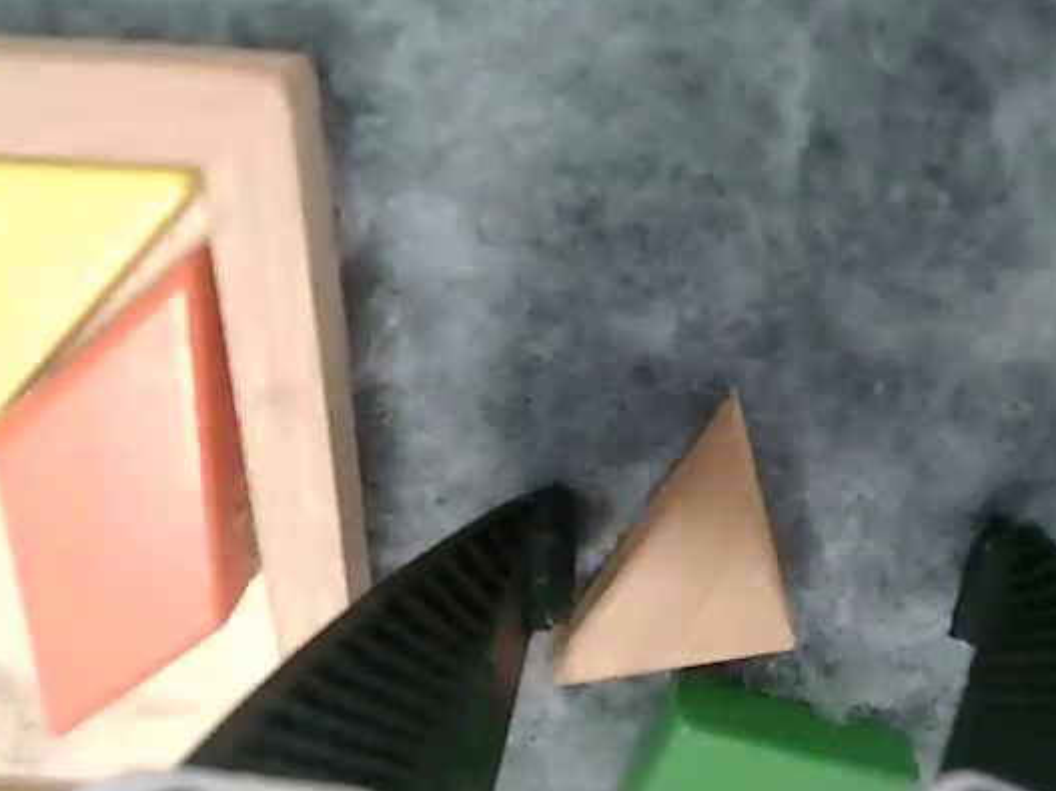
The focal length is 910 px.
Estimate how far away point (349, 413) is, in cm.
10.8
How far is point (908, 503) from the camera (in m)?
0.113
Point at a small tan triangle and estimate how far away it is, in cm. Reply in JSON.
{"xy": [686, 593], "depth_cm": 11.2}
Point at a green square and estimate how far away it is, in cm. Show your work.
Location: (734, 767)
Edges: (638, 758), (912, 758)
Size in pixels = 912 - 638 = 274 px
True size ≈ 3.8 cm
Depth = focal length × true size / size in pixels = 910 × 3.8 / 274 = 12.6 cm
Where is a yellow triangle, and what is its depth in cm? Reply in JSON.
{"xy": [63, 227], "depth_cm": 9.2}
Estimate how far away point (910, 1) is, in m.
0.086
